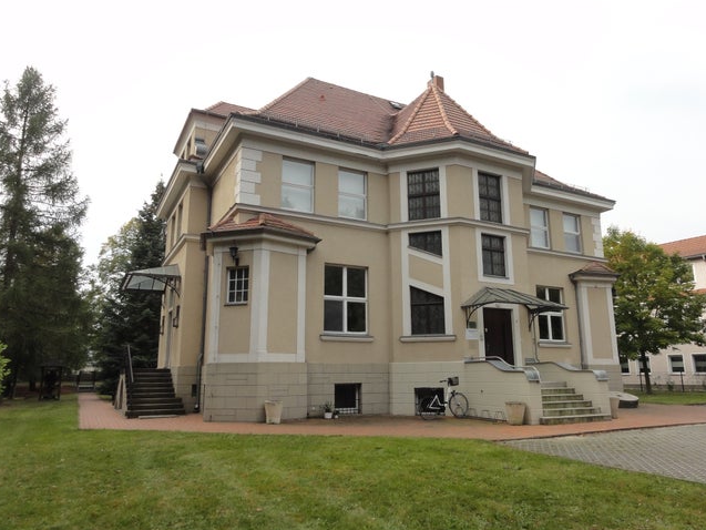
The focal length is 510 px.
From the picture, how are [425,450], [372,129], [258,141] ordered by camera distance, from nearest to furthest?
[425,450]
[258,141]
[372,129]

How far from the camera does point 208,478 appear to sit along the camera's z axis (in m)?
6.47

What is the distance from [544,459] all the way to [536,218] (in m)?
13.5

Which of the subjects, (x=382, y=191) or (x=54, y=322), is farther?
(x=54, y=322)

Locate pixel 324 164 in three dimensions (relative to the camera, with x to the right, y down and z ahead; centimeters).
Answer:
(-84, -295, 1506)

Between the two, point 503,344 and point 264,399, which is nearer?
point 264,399

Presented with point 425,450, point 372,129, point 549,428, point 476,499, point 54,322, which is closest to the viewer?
point 476,499

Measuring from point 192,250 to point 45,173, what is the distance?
45.8 ft

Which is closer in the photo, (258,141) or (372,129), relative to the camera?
(258,141)

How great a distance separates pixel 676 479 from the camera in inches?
245

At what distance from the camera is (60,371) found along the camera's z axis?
22557 millimetres

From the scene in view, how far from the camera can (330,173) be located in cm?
1514

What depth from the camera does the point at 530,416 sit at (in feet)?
38.8

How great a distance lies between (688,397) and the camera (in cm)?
2287

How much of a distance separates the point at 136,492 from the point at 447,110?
14699 mm

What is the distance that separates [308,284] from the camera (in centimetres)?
1387

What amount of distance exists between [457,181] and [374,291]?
4.07 metres

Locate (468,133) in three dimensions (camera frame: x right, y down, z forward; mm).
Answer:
(3535, -4027, 15659)

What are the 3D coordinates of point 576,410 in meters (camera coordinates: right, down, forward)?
(5.61, 3.65, 12.74)

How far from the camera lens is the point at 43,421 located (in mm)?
12986

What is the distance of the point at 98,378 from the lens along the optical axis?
26.9 metres

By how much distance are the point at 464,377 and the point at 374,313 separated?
10.1ft

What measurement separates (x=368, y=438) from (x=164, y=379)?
30.4 ft
